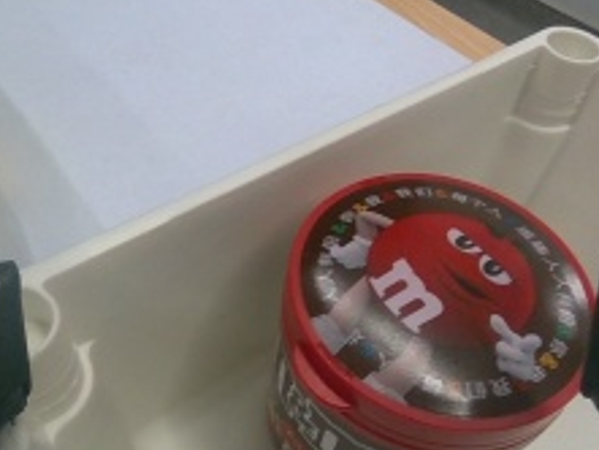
(1) which is deeper the point at 245,71 or the point at 445,394
Solution: Between the point at 245,71 and the point at 445,394, the more distant from the lens is the point at 245,71.
(2) Give me the direct distance from the red candy tub @ 432,342 to the point at 508,229.
Solution: The red candy tub @ 432,342 and the point at 508,229 sit about 1.4 inches from each other.
(3) depth of the red candy tub @ 432,342
Solution: The red candy tub @ 432,342 sits 4.4 inches from the camera.
(4) Say whether the point at 405,448 is located less than 6.8 inches from the camera that shot this.
Solution: yes
(5) Guess how far the point at 508,229 is from the lens.
Solution: The estimated depth of the point at 508,229 from the camera is 5.3 inches.
(6) For this image, determine the depth of the point at 191,445.
Solution: Looking through the camera, the point at 191,445 is about 6.5 inches away.
